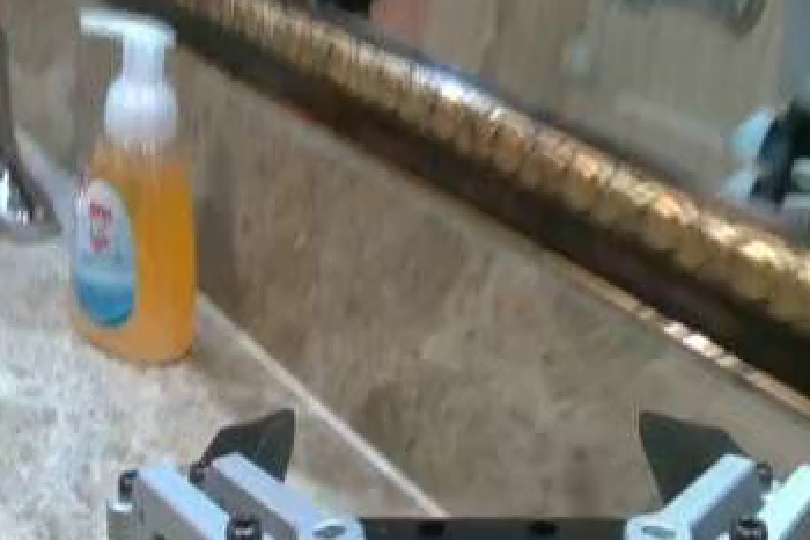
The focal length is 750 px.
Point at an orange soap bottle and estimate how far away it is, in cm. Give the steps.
Position in the image: (133, 209)
Edges: (82, 188), (188, 188)
Apparent size = 188 - 82 = 106 px
Physical size ≈ 6.7 cm
Depth = focal length * physical size / apparent size = 750 * 6.7 / 106 = 47.4 cm
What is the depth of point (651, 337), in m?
0.351
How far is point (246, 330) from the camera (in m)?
0.523
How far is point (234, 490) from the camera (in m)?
0.144
